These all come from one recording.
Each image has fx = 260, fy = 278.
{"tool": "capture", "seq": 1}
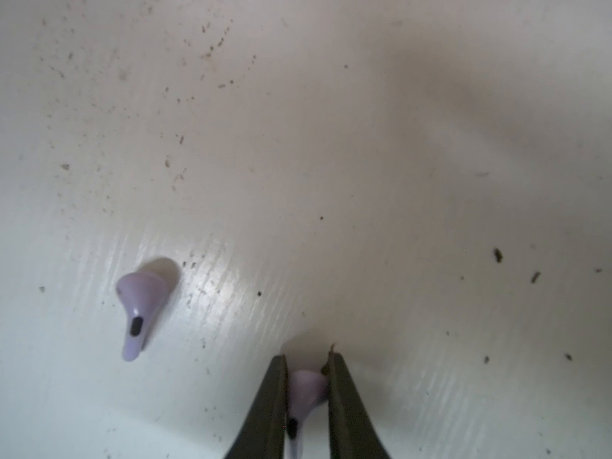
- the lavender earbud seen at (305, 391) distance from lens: 8.7 cm.
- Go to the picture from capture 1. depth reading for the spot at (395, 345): 9.8 cm.
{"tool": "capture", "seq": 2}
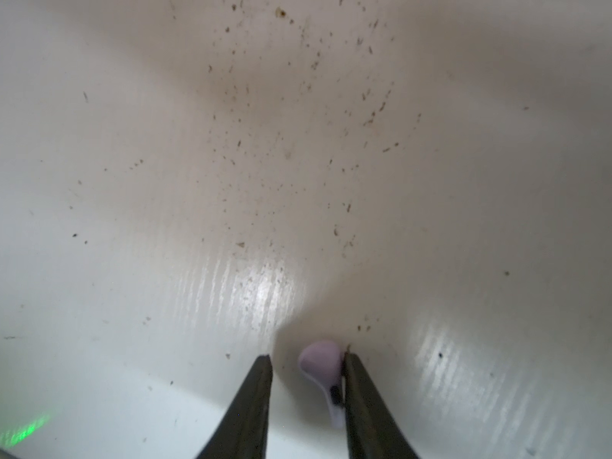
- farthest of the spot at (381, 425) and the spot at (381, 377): The spot at (381, 377).
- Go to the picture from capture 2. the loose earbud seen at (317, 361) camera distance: 9.6 cm.
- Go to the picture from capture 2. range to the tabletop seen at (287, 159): 9.4 cm.
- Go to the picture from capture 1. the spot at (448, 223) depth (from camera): 9.3 cm.
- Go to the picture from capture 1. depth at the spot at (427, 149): 9.1 cm.
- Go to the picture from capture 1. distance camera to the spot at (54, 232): 9.3 cm.
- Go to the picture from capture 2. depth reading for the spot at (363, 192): 9.1 cm.
